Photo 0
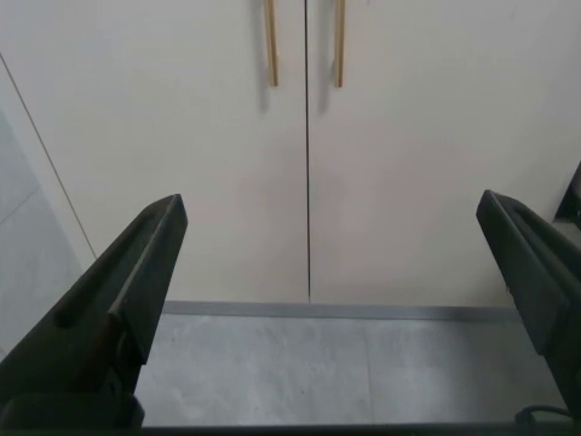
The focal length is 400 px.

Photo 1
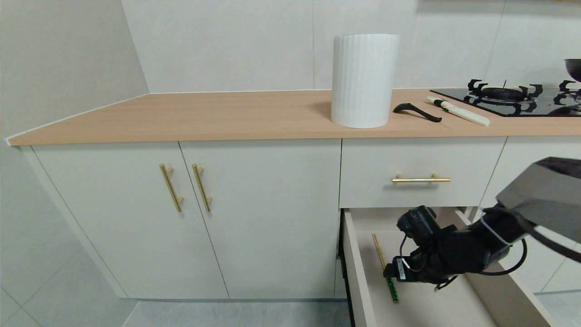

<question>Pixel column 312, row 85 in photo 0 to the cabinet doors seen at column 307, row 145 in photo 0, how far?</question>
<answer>Looks like 84 mm.</answer>
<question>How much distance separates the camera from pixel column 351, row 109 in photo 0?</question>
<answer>Roughly 501 mm from the viewpoint.</answer>
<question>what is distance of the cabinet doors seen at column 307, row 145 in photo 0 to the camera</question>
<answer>Looks like 539 mm.</answer>
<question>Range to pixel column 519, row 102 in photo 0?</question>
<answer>The depth is 479 mm.</answer>
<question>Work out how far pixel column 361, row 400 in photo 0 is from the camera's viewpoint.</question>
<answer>Depth: 724 mm.</answer>
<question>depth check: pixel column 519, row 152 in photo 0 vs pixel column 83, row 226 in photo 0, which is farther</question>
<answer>pixel column 83, row 226 in photo 0</answer>
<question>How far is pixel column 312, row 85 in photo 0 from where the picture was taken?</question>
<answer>I'd say 485 mm.</answer>
